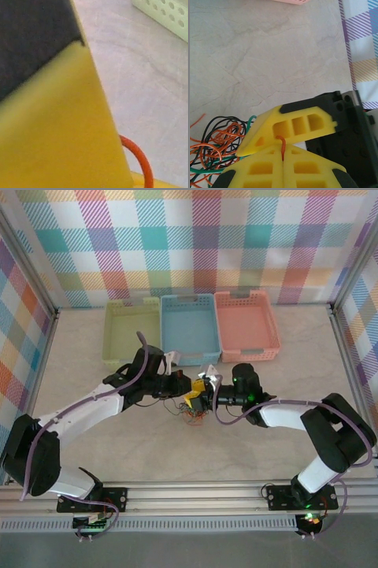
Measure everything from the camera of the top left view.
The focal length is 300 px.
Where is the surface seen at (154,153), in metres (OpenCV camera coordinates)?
(0.046, 0.047, 0.257)

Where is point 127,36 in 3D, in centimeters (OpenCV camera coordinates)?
(3.8, -6.8, 36.6)

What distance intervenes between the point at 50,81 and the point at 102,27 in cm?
35.4

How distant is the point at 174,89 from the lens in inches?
11.82

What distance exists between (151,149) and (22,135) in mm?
226

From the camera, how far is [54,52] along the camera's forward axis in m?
0.043

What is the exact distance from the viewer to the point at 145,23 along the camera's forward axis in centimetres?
37.8

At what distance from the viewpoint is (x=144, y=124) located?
0.277 m

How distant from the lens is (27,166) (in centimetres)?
4.7

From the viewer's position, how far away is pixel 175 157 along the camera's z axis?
0.830ft

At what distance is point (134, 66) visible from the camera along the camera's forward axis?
0.329 m

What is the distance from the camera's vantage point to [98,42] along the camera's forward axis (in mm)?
366

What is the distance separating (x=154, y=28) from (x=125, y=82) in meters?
0.092

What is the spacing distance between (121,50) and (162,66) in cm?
5.2

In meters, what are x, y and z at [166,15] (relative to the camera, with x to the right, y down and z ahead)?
(0.078, -0.087, 0.343)

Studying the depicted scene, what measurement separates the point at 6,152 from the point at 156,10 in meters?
0.342

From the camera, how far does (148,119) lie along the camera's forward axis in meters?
0.280
